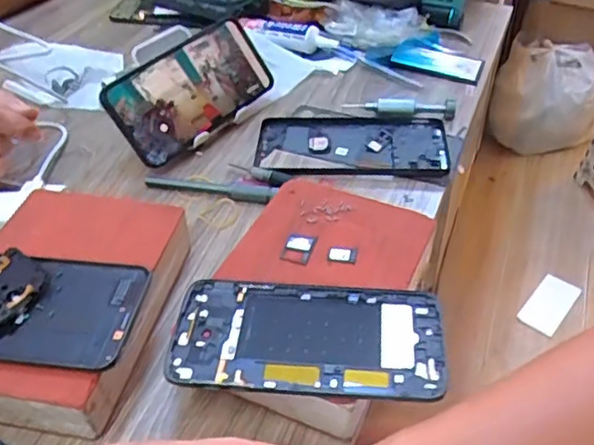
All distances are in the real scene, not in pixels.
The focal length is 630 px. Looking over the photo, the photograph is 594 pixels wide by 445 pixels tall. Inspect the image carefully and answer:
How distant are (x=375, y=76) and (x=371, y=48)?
1.32 inches

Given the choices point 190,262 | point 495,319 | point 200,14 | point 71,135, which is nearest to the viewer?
point 190,262

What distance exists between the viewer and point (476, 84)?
2.074 feet

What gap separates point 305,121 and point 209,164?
103 millimetres

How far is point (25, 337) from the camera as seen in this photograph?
0.360m

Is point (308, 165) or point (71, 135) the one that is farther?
point (71, 135)

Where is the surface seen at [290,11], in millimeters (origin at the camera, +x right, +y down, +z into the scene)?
(-7, -240, 715)

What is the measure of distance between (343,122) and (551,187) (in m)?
1.246

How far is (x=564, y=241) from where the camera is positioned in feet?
5.029

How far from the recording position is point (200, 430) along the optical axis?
14.26 inches

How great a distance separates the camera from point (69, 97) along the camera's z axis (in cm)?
61.6

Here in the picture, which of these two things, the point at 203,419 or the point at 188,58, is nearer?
the point at 203,419

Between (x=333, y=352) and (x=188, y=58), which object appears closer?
(x=333, y=352)

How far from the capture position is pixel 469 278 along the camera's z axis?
1.384m

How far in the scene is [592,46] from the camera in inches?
68.08

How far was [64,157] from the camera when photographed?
22.51 inches

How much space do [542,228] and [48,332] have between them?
1.405 meters

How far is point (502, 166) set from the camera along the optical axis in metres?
1.708

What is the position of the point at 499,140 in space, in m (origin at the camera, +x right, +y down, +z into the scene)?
(0.548, -0.222, 1.676)

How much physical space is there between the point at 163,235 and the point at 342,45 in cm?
35.2

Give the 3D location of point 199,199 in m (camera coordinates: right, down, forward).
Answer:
(-0.078, -0.019, 0.507)

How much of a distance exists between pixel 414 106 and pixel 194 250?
256 mm

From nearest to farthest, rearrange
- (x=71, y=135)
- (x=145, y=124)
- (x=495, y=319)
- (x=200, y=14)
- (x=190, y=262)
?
(x=190, y=262), (x=145, y=124), (x=71, y=135), (x=200, y=14), (x=495, y=319)
